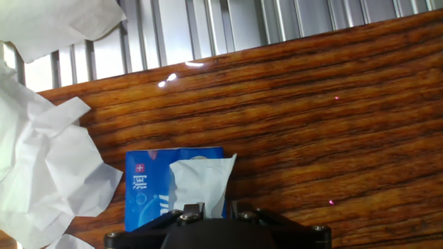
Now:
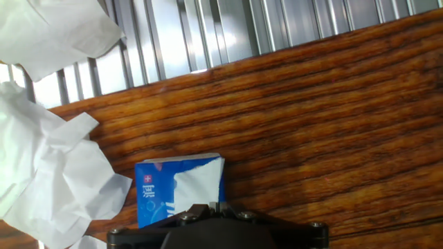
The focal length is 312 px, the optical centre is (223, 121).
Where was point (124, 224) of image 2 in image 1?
[110, 223]
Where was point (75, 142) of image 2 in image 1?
[63, 127]
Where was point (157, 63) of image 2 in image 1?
[158, 50]
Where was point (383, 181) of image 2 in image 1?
[401, 186]
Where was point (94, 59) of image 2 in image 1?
[92, 42]
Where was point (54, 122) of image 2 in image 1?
[42, 105]
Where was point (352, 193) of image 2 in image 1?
[367, 198]
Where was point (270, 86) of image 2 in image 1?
[279, 77]
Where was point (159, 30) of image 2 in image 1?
[162, 15]
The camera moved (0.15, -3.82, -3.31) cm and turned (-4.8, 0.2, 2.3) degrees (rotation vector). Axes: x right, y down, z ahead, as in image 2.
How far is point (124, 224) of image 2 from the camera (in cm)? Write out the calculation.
In image 1: (110, 223)
Lens distortion: small
With the camera's turn undone = (110, 223) rotated by (4.8, -0.2, -2.3) degrees = (115, 199)
Disparity in y = 199 − 224 = -25 px
Pixels from centre = 199 − 121 = 78 px
Depth = (focal length × move down − pixels from centre × move ahead) / disparity = (312 × (-3.82) − 78 × (-3.31)) / (-25) = (-1191.84 − (-258.18)) / (-25) = -933.66 / (-25) = 37.3 cm
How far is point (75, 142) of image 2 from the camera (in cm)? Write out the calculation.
In image 1: (63, 127)
Lens distortion: small
With the camera's turn undone = (63, 127) rotated by (4.8, -0.2, -2.3) degrees = (61, 107)
Disparity in y = 107 − 142 = -35 px
Pixels from centre = 107 − 121 = -14 px
Depth = (focal length × move down − pixels from centre × move ahead) / disparity = (312 × (-3.82) − (-14) × (-3.31)) / (-35) = (-1191.84 − 46.34) / (-35) = -1238.18 / (-35) = 35.4 cm
